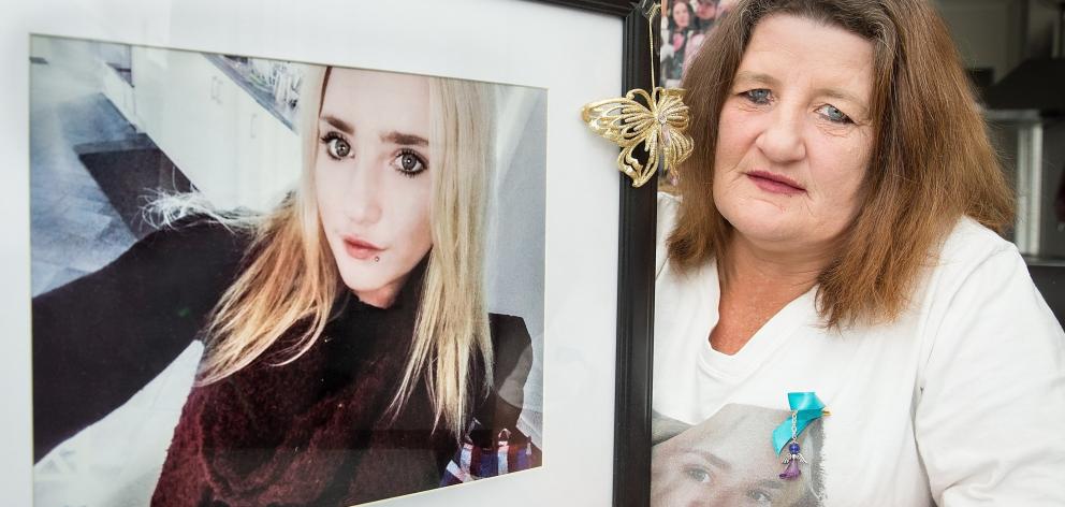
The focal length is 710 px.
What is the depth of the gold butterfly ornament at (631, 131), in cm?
69.1
